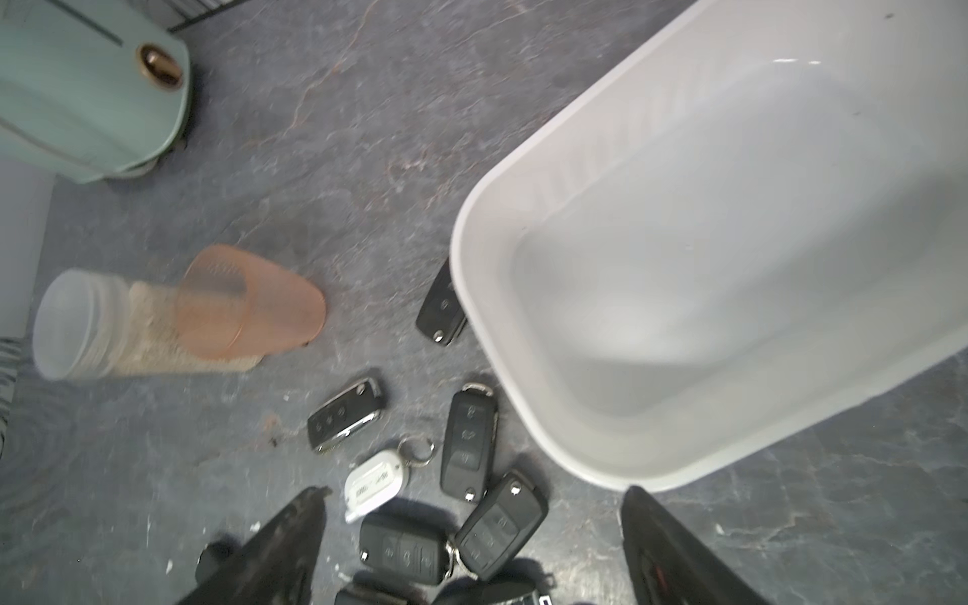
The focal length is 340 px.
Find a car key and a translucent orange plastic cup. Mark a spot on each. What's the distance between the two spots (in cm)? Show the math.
Car key: pixel (472, 421), depth ≈ 22.2 cm
Translucent orange plastic cup: pixel (246, 307), depth ≈ 21.7 cm
Offset in the image plane ≈ 16.0 cm
Depth offset = 22.2 - 21.7 = 0.5 cm
Total distance = √(offset in the image plane² + depth offset²) = √(16.0² + 0.5²) = 16.0 cm
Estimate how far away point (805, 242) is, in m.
0.18
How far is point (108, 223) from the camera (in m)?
0.43
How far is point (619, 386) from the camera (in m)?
0.21
